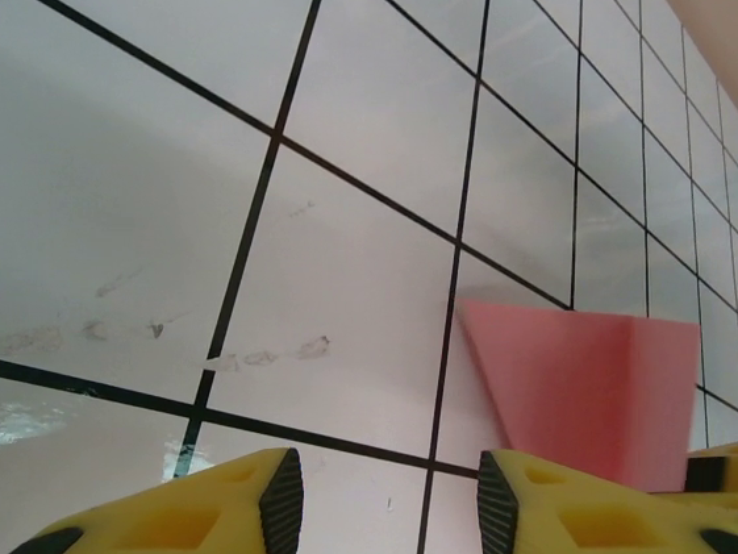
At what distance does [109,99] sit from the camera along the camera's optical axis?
154 mm

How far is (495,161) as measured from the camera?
27.4cm

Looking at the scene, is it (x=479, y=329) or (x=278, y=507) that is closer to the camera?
(x=278, y=507)

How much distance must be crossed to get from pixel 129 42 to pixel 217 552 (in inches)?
6.11

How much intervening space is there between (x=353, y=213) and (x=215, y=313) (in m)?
0.070

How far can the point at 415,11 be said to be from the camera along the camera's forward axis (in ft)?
0.834

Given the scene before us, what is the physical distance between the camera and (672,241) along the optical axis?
0.419 m

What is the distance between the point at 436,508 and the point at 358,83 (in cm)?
17.7

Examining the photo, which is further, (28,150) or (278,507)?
(28,150)

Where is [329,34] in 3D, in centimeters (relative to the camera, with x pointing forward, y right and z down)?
(21.5, -1.6, -9.9)

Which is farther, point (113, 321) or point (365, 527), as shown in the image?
point (365, 527)

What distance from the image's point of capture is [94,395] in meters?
0.137

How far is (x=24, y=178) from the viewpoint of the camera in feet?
0.447

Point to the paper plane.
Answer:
(583,386)

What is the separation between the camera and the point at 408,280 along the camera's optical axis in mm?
217

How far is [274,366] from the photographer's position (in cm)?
17.1

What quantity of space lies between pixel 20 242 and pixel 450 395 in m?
0.162

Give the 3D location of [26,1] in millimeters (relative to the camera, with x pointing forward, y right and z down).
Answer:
(145, -94, -75)
